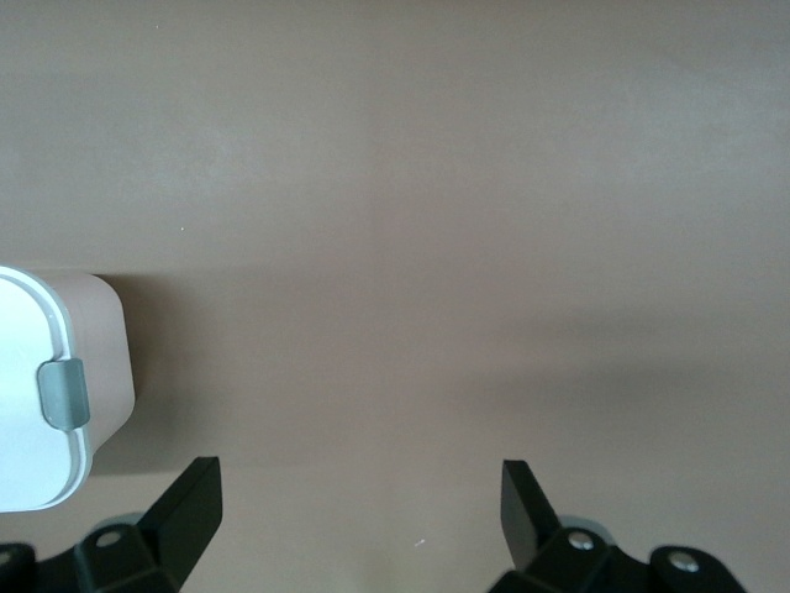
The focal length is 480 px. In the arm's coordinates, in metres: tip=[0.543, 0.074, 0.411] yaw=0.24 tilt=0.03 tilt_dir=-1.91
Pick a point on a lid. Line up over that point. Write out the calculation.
Lid: at (45, 447)
Going straight down, the gripper lands at: (391, 300)
Error right in the picture ≈ -0.308 m
Error up in the picture ≈ -0.107 m
Picture right, in the arm's axes = (cos(yaw), sin(yaw)) = (cos(0.24), sin(0.24)) = (0.971, 0.238)
Picture up, in the arm's axes = (-sin(yaw), cos(yaw)) = (-0.238, 0.971)
Move = error right × picture right + error up × picture up = -0.308 × (0.971, 0.238) + (-0.107) × (-0.238, 0.971) = (-0.274, -0.177) m
New position = tip + move = (0.543, 0.074) + (-0.274, -0.177) = (0.269, -0.103) m
Length of the move = √((-0.274)² + (-0.177)²) = 0.326 m
Lined up to begin with (within 0.02 m)? 0.326 ≥ 0.02, so no
